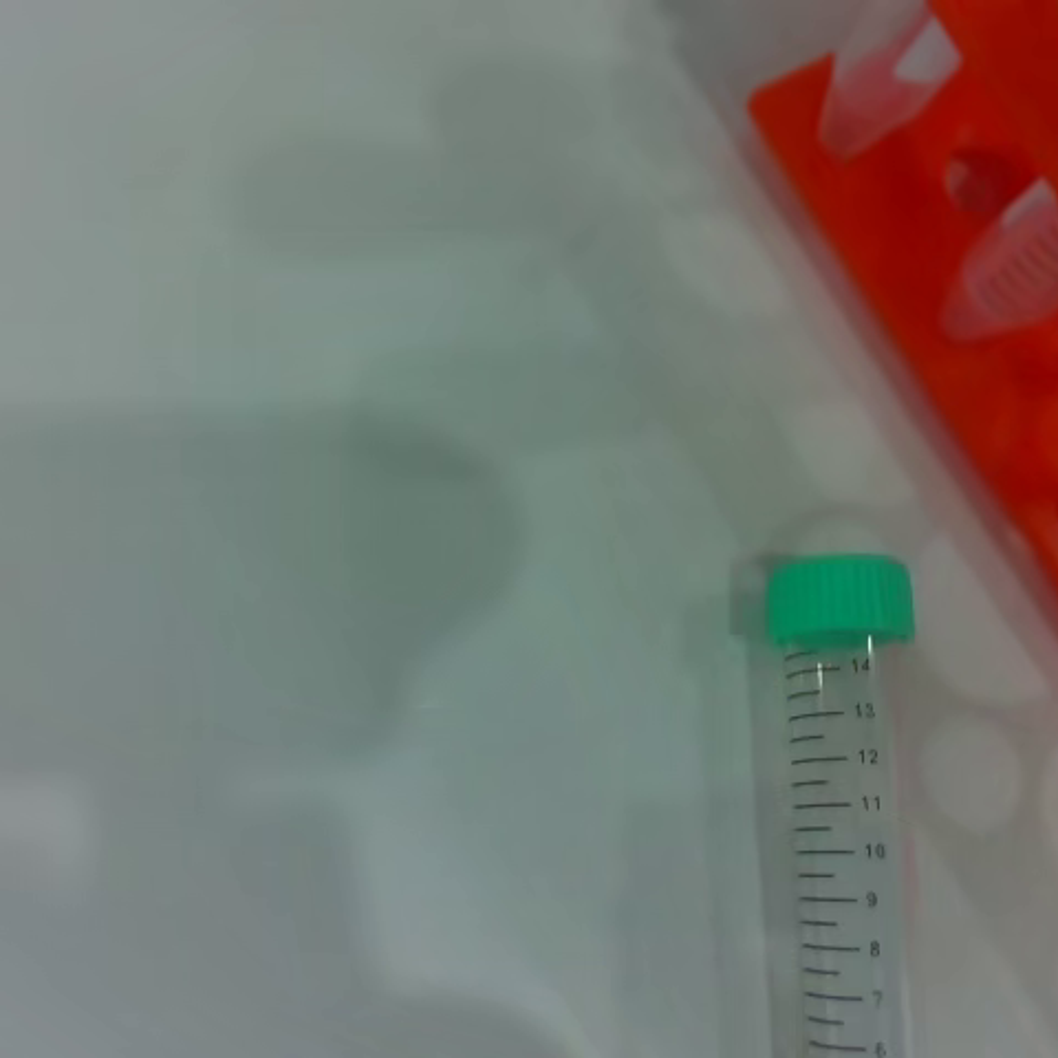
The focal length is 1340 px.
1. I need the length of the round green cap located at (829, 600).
1.9 centimeters
